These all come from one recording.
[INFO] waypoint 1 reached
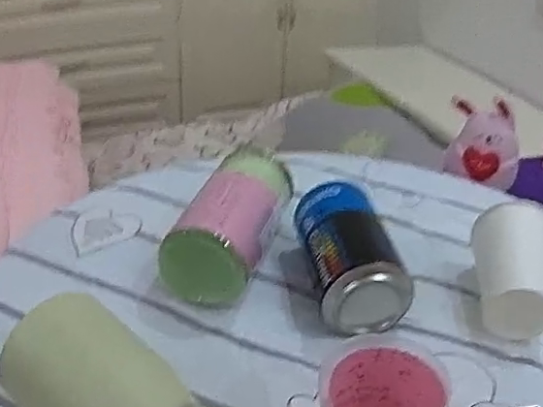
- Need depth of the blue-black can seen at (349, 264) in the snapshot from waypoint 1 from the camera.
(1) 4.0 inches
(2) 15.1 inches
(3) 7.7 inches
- 2
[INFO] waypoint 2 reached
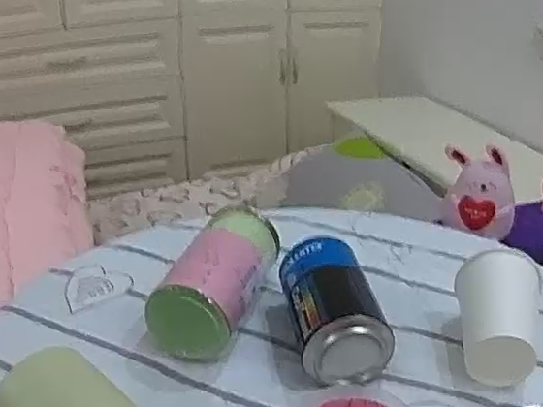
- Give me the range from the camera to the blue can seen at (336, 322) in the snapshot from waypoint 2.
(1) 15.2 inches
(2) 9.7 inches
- 1
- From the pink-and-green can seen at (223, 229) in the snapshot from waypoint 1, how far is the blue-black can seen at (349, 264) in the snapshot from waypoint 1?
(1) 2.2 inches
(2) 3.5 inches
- 2
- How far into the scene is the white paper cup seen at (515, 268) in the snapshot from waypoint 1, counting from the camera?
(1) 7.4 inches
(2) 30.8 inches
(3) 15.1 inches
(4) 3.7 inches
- 3
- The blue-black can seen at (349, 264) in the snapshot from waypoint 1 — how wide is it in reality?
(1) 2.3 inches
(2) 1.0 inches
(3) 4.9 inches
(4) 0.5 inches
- 1
